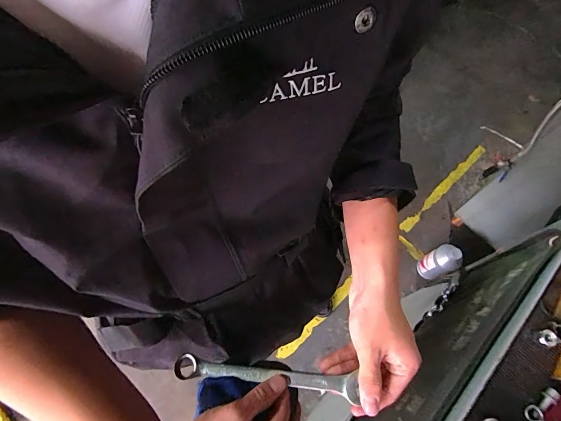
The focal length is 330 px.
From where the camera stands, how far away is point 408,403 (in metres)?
0.410

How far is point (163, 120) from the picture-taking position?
0.472 feet

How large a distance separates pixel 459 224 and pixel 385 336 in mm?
1297

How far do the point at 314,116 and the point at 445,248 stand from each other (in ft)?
3.778

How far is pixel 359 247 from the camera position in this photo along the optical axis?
0.367 meters

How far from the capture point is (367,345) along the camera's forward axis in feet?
1.073

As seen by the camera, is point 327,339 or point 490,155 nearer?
point 327,339

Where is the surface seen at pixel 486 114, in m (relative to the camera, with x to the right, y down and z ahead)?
(1.100, -0.511, 1.719)

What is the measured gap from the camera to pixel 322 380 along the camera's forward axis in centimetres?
34.2

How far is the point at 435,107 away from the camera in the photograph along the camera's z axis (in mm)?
1647

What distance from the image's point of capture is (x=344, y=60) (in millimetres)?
201

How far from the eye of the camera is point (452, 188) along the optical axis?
1.543m

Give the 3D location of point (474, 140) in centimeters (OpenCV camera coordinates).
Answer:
(98.2, -35.2, 163.6)

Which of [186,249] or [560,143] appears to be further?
[560,143]

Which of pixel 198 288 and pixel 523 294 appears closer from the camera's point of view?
pixel 198 288

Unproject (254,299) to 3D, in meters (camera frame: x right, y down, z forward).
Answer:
(-0.030, 0.104, 0.384)

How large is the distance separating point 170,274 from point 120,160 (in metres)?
0.131

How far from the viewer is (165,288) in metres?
0.276

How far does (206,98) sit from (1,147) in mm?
91

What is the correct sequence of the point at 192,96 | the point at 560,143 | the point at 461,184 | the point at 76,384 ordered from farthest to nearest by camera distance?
1. the point at 461,184
2. the point at 560,143
3. the point at 76,384
4. the point at 192,96

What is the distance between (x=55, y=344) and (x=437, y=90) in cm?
180.9

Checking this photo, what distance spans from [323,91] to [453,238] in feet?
4.699

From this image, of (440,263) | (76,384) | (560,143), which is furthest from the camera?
(440,263)
